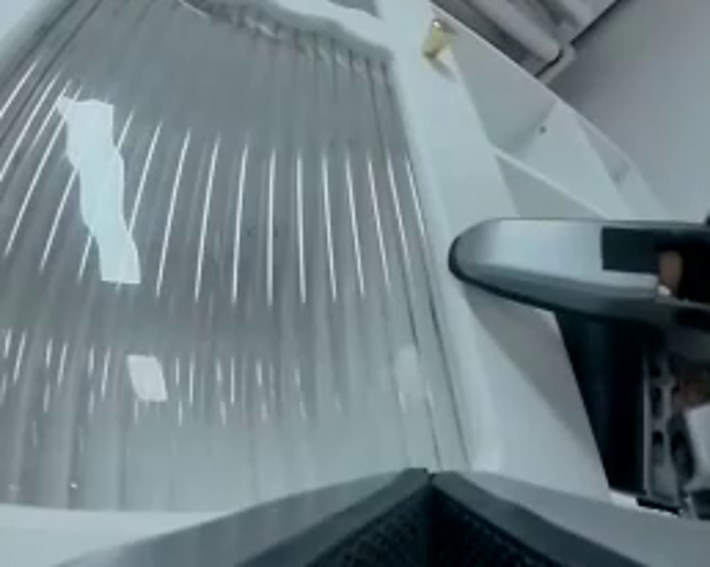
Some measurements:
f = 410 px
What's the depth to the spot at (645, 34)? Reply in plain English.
Close to 111.7 cm.
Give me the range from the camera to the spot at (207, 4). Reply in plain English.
It's roughly 20.0 cm from the lens.
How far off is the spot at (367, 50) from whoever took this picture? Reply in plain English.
It's about 23.3 cm away.
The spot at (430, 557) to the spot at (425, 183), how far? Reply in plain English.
They're about 15.4 cm apart.
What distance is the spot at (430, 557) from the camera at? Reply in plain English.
9.7 cm from the camera.
